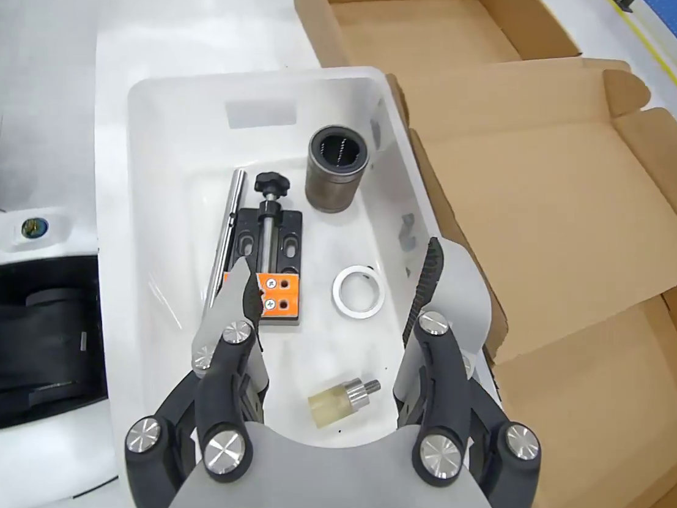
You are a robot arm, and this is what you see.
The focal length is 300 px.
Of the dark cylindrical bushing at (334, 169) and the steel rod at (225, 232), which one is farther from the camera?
The steel rod

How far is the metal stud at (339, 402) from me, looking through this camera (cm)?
23.6 cm

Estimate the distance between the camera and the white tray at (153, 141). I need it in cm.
23.5 cm

